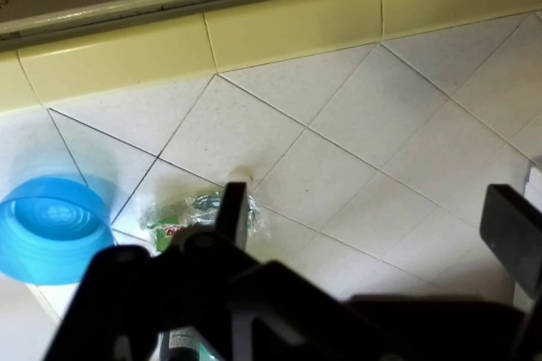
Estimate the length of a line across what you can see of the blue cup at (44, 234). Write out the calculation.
Physical span: about 11.8 cm
Opposite edges: (6, 274), (89, 188)
Apparent span = sqrt((89 - 6)^2 + (274 - 188)^2) = 120 px
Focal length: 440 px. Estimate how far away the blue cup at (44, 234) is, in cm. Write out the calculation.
Depth = focal length * physical span / apparent span = 440 * 11.8 / 120 = 43.3 cm
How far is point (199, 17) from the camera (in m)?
0.336
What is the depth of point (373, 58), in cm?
39.7
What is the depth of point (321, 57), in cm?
38.7
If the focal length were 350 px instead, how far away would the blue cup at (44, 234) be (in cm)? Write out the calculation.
Depth = focal length * physical span / apparent span = 350 * 11.8 / 120 = 34.4 cm
